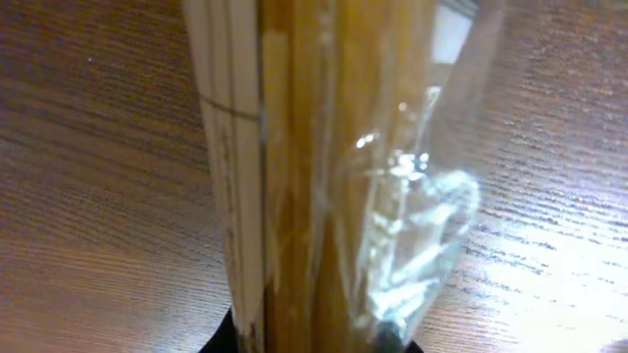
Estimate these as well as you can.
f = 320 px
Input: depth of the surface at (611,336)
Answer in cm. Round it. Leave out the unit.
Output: 12
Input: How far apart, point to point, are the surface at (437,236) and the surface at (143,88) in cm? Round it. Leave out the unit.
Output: 11
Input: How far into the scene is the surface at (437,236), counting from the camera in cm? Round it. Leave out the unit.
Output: 11
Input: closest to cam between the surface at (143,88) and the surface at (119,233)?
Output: surface at (143,88)
